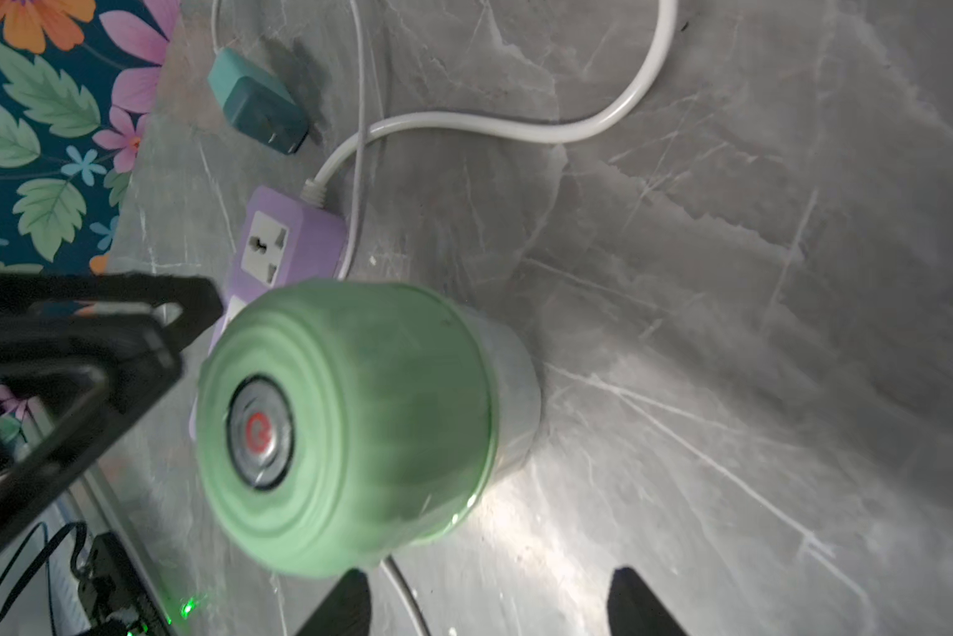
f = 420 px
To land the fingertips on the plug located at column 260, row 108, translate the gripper 0.130 m to the left, 0.098 m up and 0.216 m forward.
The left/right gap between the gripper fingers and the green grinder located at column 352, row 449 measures 0.031 m to the left.
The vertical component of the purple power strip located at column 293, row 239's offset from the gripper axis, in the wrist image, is 0.037 m up.
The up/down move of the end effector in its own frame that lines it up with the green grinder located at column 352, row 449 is 0.022 m up.
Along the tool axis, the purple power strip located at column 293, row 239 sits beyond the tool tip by 0.169 m.
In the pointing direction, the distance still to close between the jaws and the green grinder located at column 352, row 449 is 0.019 m.
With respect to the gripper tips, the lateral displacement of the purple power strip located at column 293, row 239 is 0.103 m to the left.
